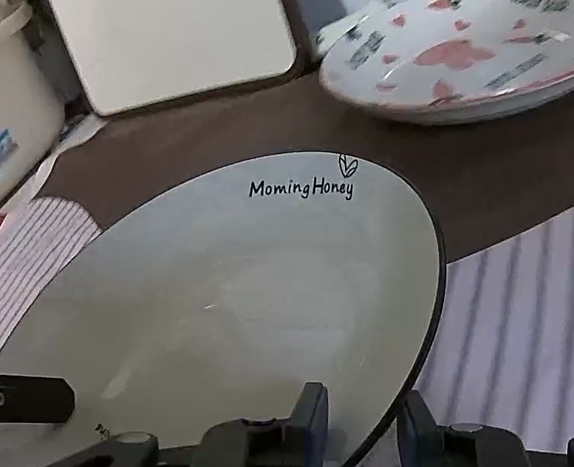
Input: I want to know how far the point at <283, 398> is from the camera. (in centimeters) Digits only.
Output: 18.4
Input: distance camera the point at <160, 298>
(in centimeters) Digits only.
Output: 24.6
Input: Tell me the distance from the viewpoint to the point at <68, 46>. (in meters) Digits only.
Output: 0.558
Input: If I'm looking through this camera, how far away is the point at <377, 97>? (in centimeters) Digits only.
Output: 35.8
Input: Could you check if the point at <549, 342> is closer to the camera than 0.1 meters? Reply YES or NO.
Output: NO
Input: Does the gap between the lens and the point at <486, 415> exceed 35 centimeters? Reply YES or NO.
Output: NO
